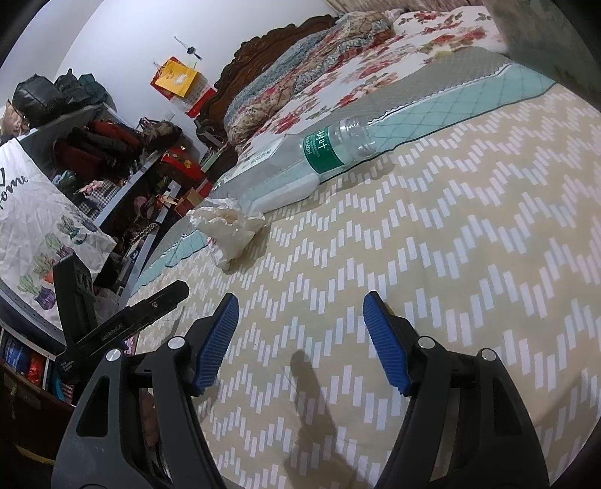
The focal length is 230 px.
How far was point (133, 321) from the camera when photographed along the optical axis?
0.137 metres

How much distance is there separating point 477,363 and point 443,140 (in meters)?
0.174

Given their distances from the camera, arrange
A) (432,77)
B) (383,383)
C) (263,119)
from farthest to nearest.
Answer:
(263,119)
(432,77)
(383,383)

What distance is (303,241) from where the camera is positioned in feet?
0.650

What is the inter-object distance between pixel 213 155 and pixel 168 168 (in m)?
0.449

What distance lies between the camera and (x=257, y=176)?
22.3 centimetres

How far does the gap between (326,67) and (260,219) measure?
1299 mm

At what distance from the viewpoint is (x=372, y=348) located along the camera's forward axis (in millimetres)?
108

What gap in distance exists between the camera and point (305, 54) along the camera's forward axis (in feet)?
4.558

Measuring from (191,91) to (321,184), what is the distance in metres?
2.333

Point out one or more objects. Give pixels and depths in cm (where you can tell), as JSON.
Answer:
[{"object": "cactus-print bag", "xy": [38, 218]}, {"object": "wrapper", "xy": [233, 226], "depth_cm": 21.9}]

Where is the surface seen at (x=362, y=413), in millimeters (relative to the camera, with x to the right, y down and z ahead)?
(31, 84, 89)

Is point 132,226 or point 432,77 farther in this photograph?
point 132,226

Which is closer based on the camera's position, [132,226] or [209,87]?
[132,226]

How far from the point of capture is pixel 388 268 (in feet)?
0.428

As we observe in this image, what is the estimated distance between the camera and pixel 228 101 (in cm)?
184.1

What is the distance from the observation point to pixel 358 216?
173mm

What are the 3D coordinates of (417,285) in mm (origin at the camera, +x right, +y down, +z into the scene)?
(63, 23, 112)
